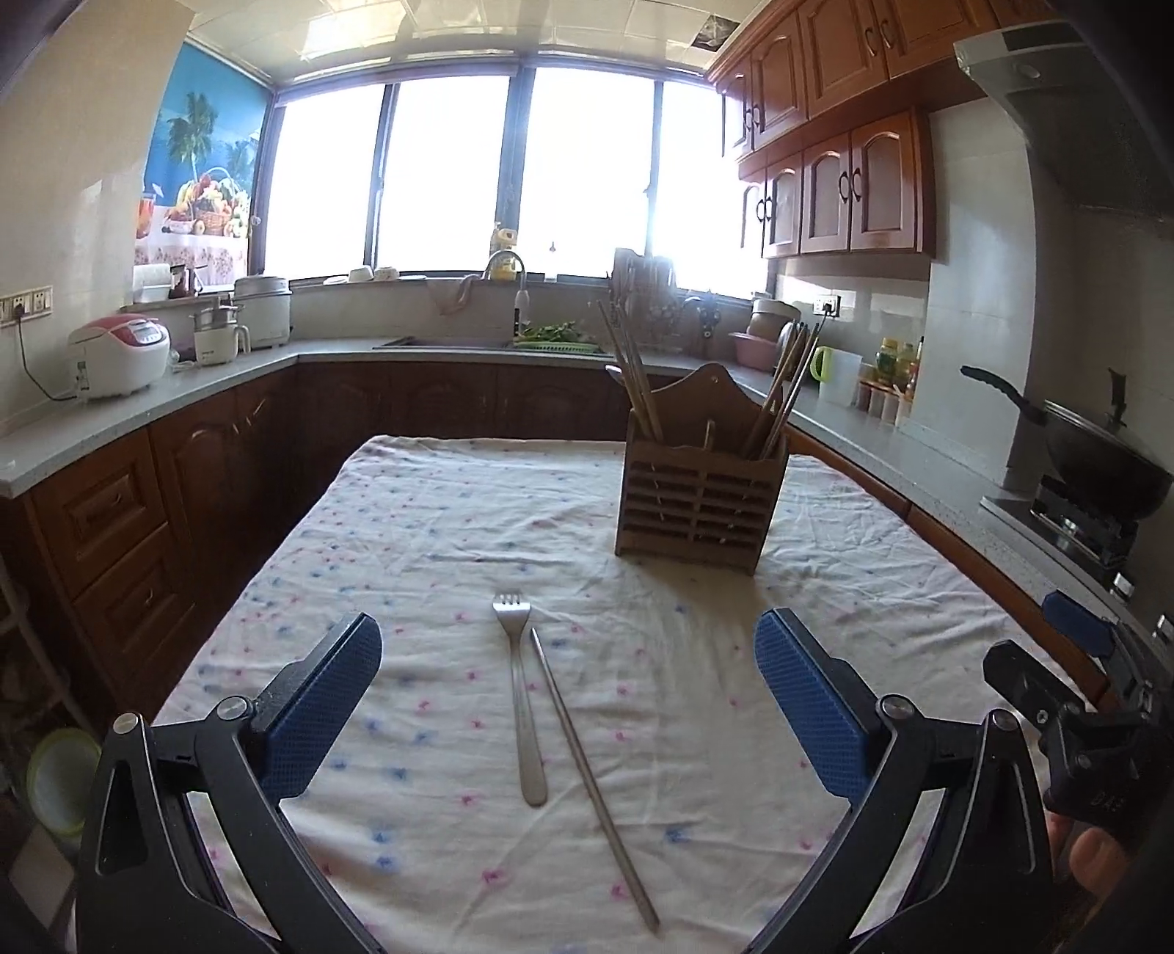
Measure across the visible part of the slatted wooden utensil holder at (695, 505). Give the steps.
True size ≈ 19.1 cm
Edge pixels: (690, 561), (719, 364)
Size in the image = sqrt((719 - 690)^2 + (561 - 364)^2) = 199 px
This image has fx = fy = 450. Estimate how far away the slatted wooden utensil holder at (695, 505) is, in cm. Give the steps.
Depth = focal length * true size / size in the image = 450 * 19.1 / 199 = 43.2 cm
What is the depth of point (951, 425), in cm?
72.9
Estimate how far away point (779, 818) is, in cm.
17.3
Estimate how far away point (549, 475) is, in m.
0.59
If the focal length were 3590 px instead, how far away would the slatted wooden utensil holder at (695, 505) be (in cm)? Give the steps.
Depth = focal length * true size / size in the image = 3590 * 19.1 / 199 = 344.6 cm
